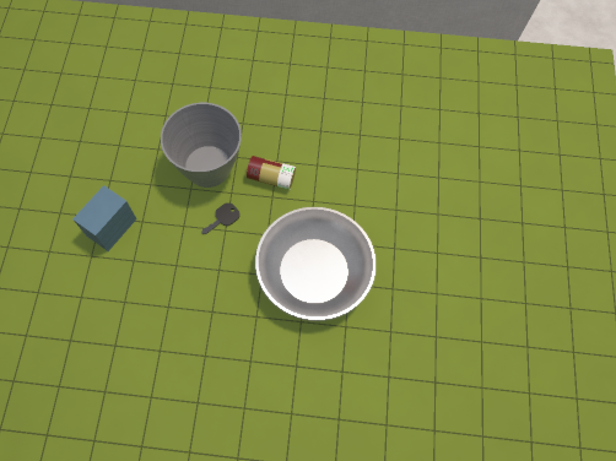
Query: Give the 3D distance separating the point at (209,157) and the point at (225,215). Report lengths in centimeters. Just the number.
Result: 7.4
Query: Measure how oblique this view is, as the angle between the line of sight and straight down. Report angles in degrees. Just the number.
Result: 23
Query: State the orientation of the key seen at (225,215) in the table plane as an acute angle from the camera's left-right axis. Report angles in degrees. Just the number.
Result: 42
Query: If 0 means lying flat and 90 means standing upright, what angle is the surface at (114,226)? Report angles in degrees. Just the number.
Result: 90
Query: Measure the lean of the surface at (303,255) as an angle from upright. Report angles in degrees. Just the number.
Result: 90
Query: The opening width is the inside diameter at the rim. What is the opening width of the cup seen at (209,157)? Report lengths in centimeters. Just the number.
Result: 8.0
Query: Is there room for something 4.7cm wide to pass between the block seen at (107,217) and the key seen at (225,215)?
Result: yes
